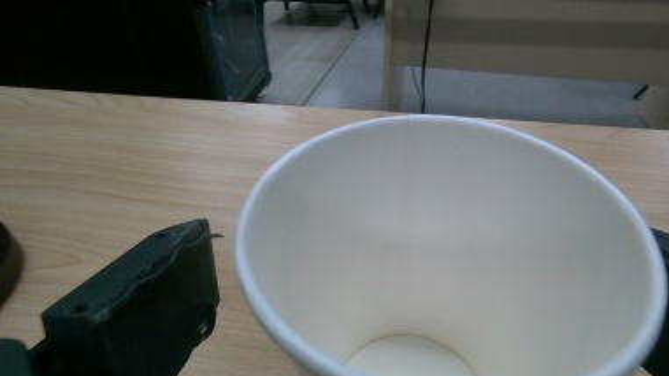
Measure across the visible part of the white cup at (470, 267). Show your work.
Physical span ≈ 6.4 cm
Opposite edges: (239, 270), (662, 265)
Apparent span = sqrt((662 - 239)^2 + (270 - 265)^2) = 423 px
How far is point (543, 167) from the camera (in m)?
0.090
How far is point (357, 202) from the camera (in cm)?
10.7
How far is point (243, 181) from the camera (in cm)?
23.5
